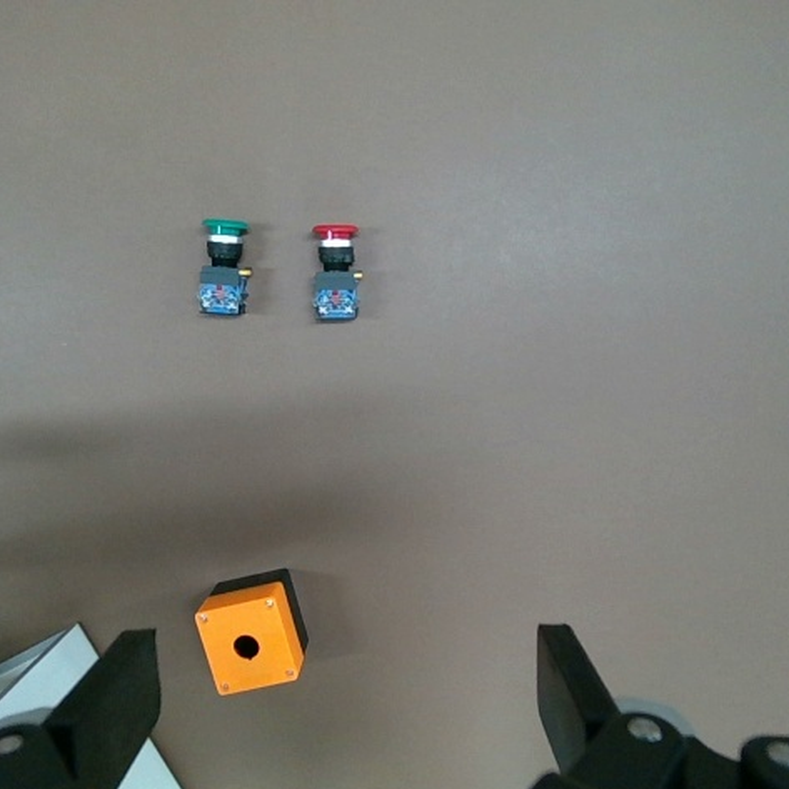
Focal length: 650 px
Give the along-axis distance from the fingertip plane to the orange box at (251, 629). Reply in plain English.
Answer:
Only counting the approach direction, the orange box at (251, 629) is forward of the fingertip plane by 366 millimetres.
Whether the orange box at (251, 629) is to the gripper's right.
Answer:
no
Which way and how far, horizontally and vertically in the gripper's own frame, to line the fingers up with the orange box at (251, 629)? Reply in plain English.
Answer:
To center the orange box at (251, 629) on the tool axis, the gripper moves 104 millimetres to the left and 176 millimetres down.
